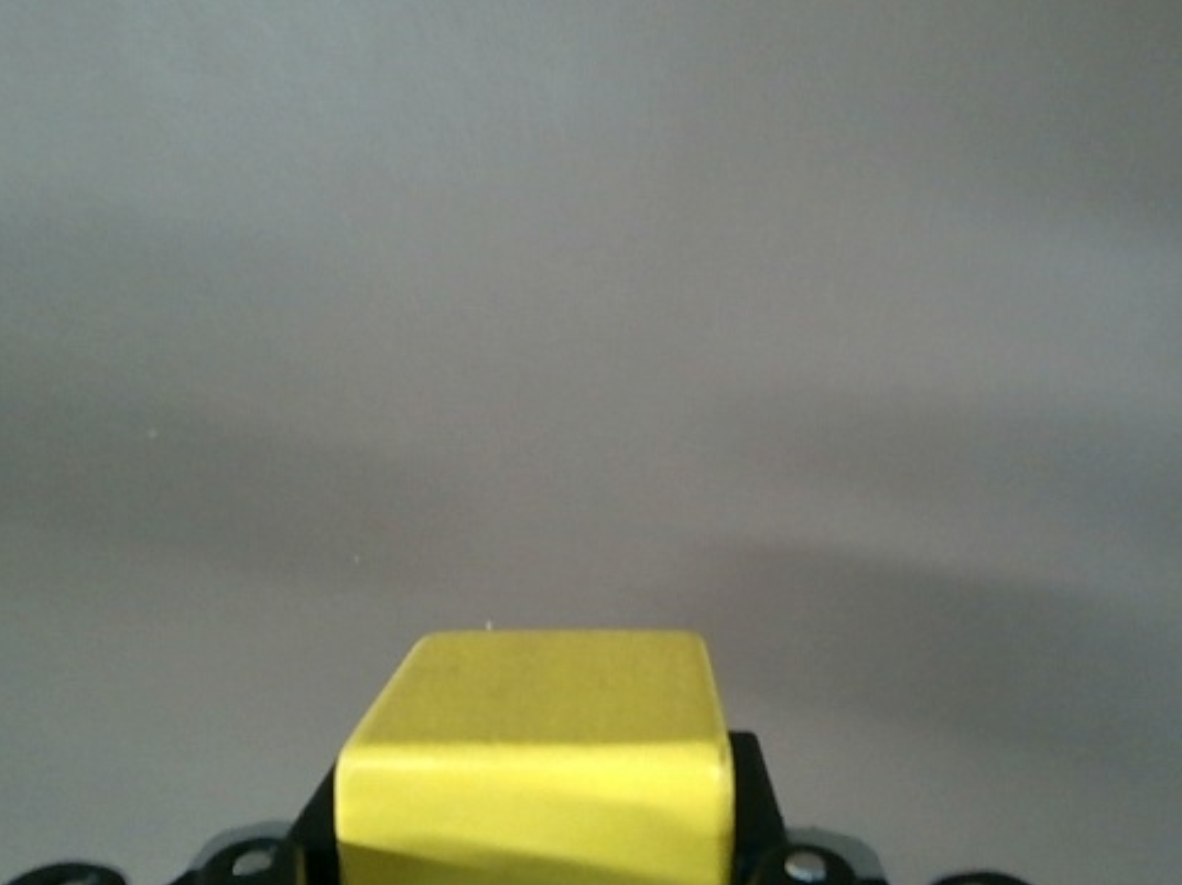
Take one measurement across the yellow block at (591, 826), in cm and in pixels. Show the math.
Physical span ~ 4.9 cm
Endpoints: (337, 826), (729, 826)
Span in the image = 729 - 337 = 392 px
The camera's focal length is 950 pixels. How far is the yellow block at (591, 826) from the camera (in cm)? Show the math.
Distance from the camera = focal length * physical span / span in the image = 950 * 4.9 / 392 = 11.9 cm
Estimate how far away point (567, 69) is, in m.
0.31
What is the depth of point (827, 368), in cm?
32.5
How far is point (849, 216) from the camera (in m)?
0.31
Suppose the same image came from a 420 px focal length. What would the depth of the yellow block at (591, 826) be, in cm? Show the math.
Distance from the camera = focal length * physical span / span in the image = 420 * 4.9 / 392 = 5.2 cm
